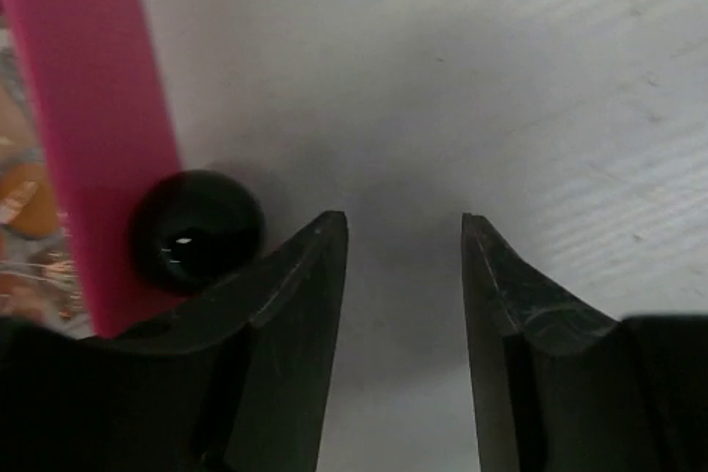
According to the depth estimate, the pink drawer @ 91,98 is 4.9 in from the camera.
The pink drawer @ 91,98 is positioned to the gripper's left.
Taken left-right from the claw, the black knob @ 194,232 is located 1.8 in to the left.
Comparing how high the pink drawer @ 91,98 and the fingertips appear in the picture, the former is higher.
